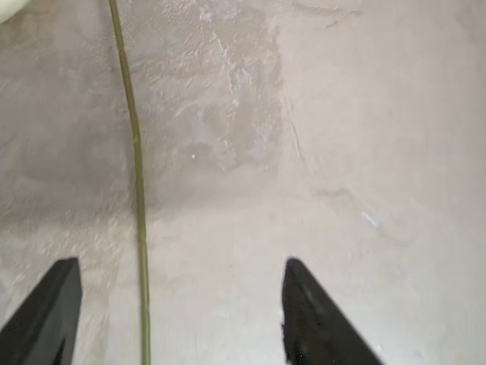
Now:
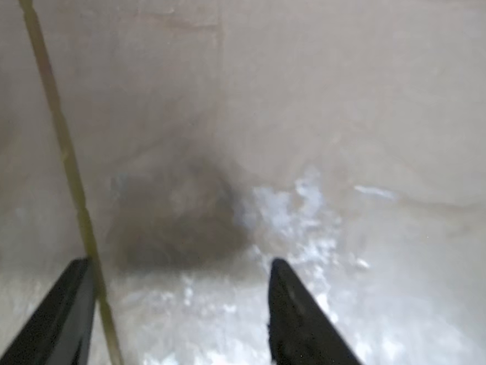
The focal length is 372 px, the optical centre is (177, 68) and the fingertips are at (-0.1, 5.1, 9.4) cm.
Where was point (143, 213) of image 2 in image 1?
[146, 12]
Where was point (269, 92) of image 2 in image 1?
out of view
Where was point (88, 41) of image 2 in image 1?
out of view
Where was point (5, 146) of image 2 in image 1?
out of view
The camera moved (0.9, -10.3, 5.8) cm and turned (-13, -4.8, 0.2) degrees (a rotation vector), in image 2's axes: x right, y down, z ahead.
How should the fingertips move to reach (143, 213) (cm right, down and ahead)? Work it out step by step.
Match in image 1: (146, 12)
Lens distortion: small
With the camera's turn undone = (146, 12) rotated by (13, 4.8, -0.2) degrees = (176, -79)
Parallax in y = -79 - 213 = -292 px
Pixels from centre = -79 - 68 = -147 px
Depth = (focal length * move down - pixels from centre * move ahead) / parallax = (372 * (-10.3) - (-147) * 5.8) / (-292) = (-3831.6 - (-852.6)) / (-292) = -2979 / (-292) = 10.2 cm
Right of the camera ≈ -0.9 cm
Down from the camera ≈ 3.7 cm
From the fingertips = (right, down, depth) - fingertips = (-0.9, 3.7, 10.2) - (-0.1, 5.1, 9.4) = (-0.8, -1.4, 0.8) cm
Would the fingertips close on that exact spot? maybe
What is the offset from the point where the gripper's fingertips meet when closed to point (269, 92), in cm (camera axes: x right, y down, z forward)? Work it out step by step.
Match in image 1: out of view, so can't triangulate
Depth by eye ≈ 10.6 cm
Right of the camera = (x - centre x) * depth / focal length = (269 - 177) * 10.6 / 372 = 2.6 cm
Down from the camera = (y - centre y) * depth / focal length = (92 - 68) * 10.6 / 372 = 0.7 cm
From the fingertips = (right, down, depth) - fingertips = (2.6, 0.7, 10.6) - (-0.1, 5.1, 9.4) = (2.7, -4.4, 1.2) cm
Would the fingertips close on that exact spot? no
